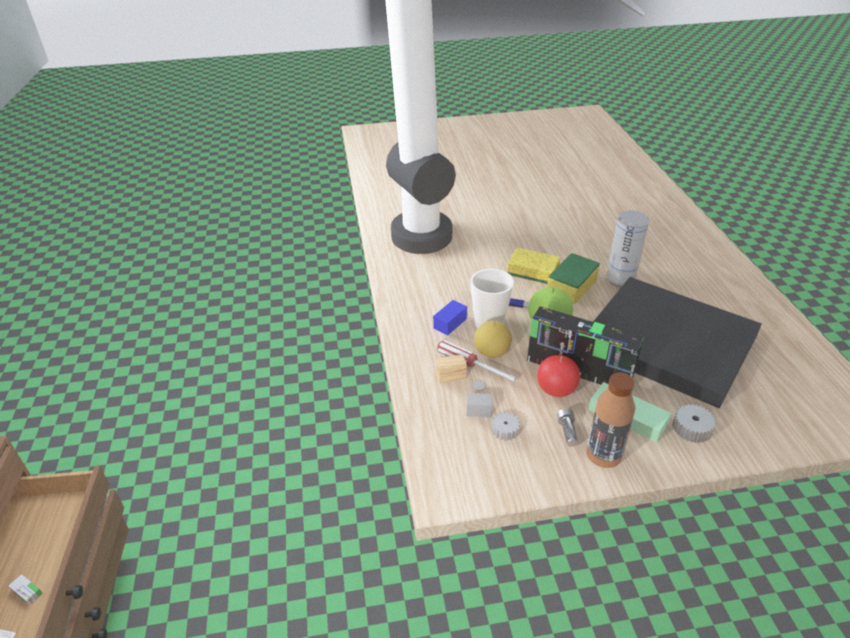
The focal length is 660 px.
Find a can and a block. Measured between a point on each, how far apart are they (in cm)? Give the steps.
Can: pixel (627, 247), depth ≈ 114.9 cm
Block: pixel (450, 317), depth ≈ 110.3 cm
Difference across the image ≈ 33.1 cm
Depth difference = 114.9 - 110.3 = 4.6 cm
Total distance = √(difference across the image² + depth difference²) = √(33.1² + 4.6²) = 33.4 cm
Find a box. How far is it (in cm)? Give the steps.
Pixel: (584, 344)
Edges: (530, 333), (636, 364)
Size in the image = √((636 - 530)² + (364 - 333)²) = 110 px
Real size ≈ 16.2 cm
Distance = focal length × real size / size in the image = 660 × 16.2 / 110 = 97.2 cm
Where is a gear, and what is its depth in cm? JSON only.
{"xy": [505, 426], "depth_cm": 93.6}
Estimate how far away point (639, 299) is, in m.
1.130
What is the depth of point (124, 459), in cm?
204.5
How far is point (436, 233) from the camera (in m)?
1.291
